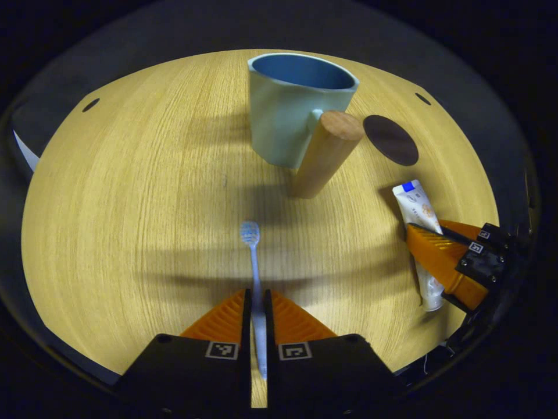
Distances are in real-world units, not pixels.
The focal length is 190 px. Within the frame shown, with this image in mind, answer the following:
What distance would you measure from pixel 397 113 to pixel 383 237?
0.879 ft

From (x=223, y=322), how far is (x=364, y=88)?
43.7cm

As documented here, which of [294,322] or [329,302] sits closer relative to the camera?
[294,322]

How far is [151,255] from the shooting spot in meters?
0.136

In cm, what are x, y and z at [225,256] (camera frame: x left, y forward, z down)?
(4.4, 14.6, 4.5)

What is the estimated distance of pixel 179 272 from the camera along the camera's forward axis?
0.446 feet

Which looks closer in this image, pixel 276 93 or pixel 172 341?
pixel 172 341

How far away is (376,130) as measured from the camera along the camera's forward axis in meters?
0.214

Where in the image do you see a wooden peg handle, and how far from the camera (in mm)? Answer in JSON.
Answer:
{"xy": [325, 154], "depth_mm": 93}

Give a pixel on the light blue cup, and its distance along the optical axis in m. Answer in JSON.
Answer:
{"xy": [293, 107], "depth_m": 0.102}

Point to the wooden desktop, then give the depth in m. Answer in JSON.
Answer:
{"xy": [130, 192], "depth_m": 0.150}

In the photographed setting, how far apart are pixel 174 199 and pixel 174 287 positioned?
93 mm

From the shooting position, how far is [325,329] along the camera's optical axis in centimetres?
8.1

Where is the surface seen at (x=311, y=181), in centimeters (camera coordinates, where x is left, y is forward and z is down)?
(-2.3, 13.1, -2.2)

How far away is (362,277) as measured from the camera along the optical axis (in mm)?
154

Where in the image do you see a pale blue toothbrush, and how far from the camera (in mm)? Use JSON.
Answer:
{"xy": [253, 262], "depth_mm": 146}

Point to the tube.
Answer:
[416,203]

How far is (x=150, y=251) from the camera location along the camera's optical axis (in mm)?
137

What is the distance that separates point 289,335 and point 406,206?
6.79 inches

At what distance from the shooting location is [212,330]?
0.250ft

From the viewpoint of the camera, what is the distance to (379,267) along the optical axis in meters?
0.159

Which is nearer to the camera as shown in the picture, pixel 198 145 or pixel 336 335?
pixel 336 335
